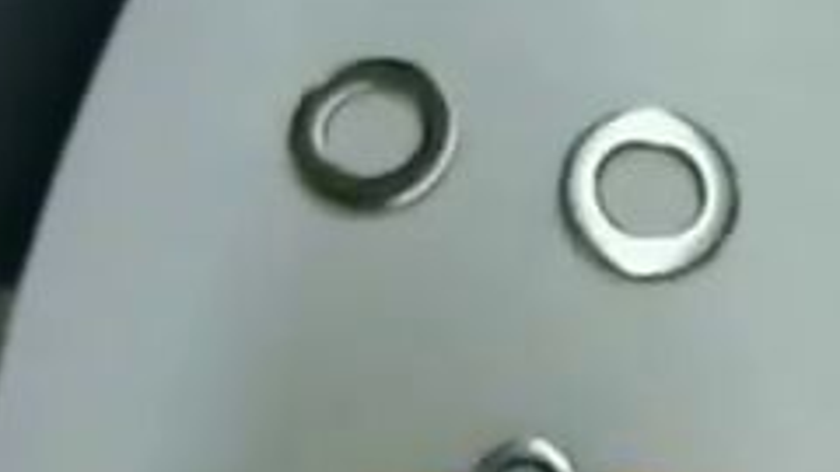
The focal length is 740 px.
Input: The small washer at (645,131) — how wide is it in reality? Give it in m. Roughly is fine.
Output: Approximately 0.04 metres.
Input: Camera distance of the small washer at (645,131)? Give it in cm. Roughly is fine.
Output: Approximately 15 centimetres.
